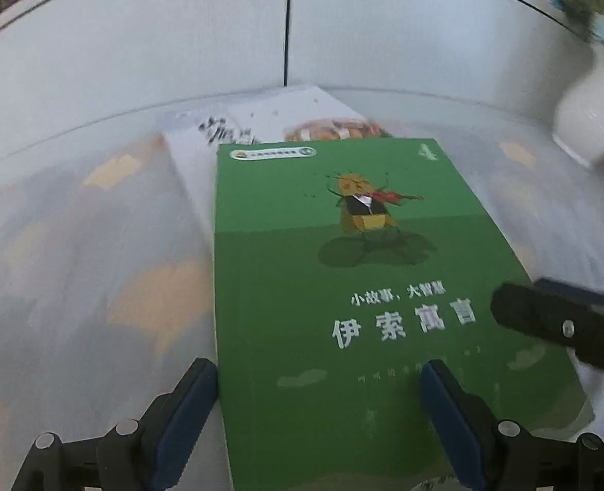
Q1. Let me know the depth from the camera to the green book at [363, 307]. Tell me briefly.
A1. 13.5 centimetres or so.

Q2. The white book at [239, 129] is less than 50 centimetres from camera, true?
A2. yes

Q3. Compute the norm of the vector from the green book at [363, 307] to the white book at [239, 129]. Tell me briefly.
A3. roughly 18.0 centimetres

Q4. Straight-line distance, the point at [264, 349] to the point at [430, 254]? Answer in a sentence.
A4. It comes to 9.6 centimetres.

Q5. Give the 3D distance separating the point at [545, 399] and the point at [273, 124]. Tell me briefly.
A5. About 26.2 centimetres, straight-line.

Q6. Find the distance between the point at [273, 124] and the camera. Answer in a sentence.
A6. It's roughly 24.8 centimetres from the lens.

